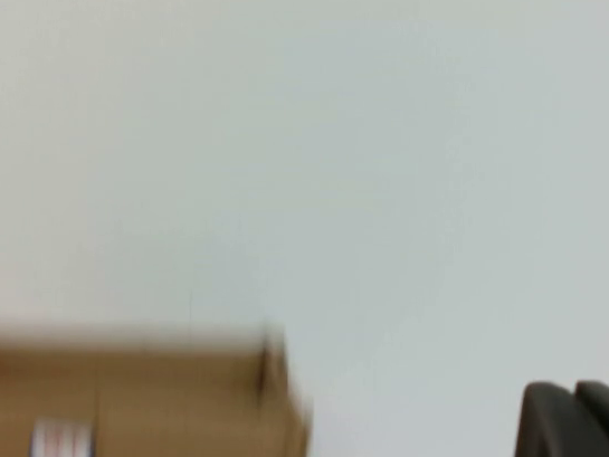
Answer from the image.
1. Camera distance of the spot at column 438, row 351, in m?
0.601 metres
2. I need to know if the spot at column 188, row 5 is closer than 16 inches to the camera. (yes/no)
No
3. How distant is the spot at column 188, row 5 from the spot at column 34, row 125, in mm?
165 millimetres
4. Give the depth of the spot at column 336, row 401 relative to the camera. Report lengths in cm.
60.3 centimetres
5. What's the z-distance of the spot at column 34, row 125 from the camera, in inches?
22.8 inches
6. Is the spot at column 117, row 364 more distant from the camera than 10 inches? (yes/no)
Yes
